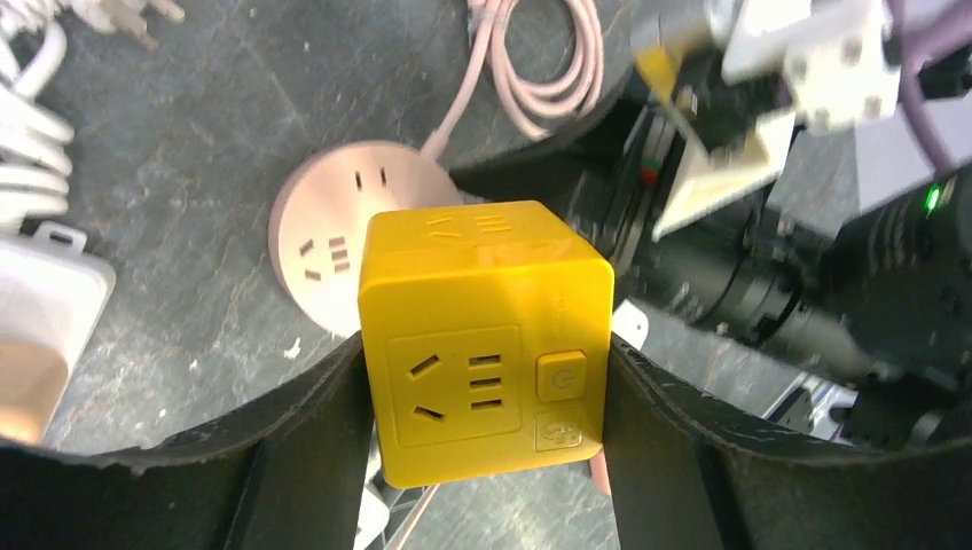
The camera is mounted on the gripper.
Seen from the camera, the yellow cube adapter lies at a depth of 10.8 centimeters.
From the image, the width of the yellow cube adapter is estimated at 5.7 centimeters.
